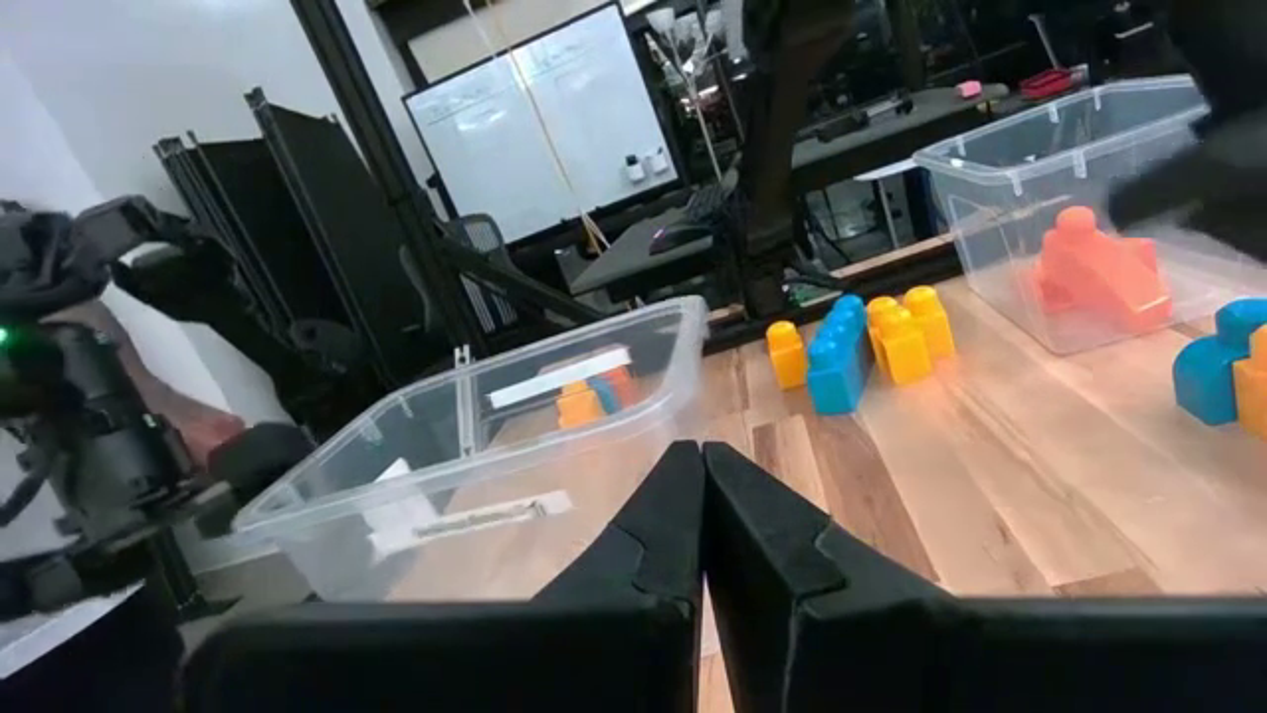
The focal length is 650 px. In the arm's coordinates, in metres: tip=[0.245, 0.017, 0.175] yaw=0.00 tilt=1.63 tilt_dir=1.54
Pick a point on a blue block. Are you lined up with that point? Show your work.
Blue block: pixel (1208, 357)
Spot straight below the gripper: below the image
Gap right in the image ~ 0.269 m
Gap up in the image ~ 0.241 m
Image right, in the arm's axes = (cos(yaw), sin(yaw)) = (cos(0.00), sin(0.00)) = (1.000, 0.000)
Image up, in the arm's axes = (-sin(yaw), cos(yaw)) = (0.000, 1.000)
Move = gap right * image right + gap up * image up = 0.269 * (1.000, 0.000) + 0.241 * (0.000, 1.000) = (0.269, 0.241) m
Goal = tip + move = (0.245, 0.017) + (0.269, 0.241) = (0.514, 0.258) m
Length of the move = sqrt(0.269**2 + 0.241**2) = 0.361 m
Lined up (within 0.02 m)? 0.361 >= 0.02, so no
